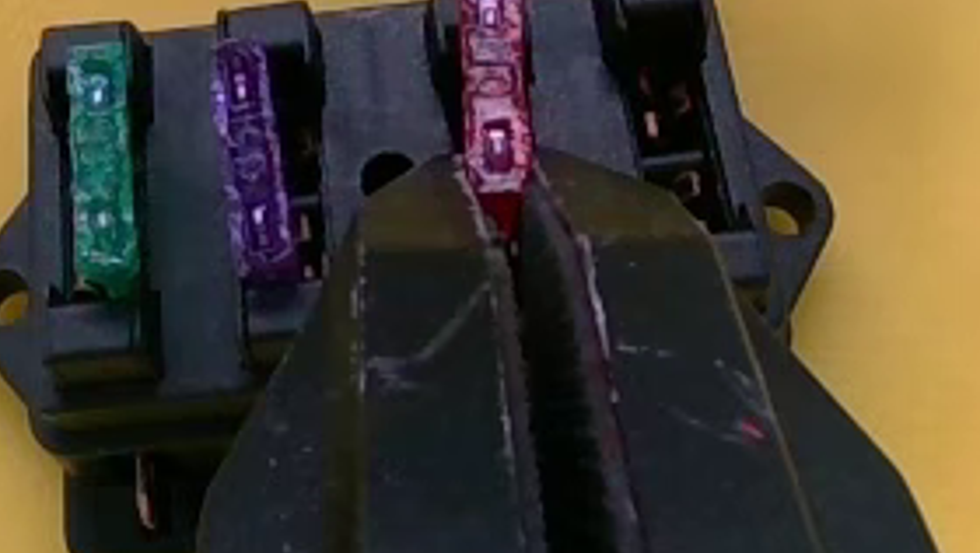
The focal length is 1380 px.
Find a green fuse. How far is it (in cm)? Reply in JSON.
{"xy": [99, 173], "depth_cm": 12.2}
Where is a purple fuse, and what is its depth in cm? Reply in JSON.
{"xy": [257, 159], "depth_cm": 12.3}
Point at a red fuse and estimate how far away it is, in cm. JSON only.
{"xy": [484, 57], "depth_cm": 11.1}
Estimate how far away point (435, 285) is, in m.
0.075
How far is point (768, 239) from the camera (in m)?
0.125
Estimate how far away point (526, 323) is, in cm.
8.2
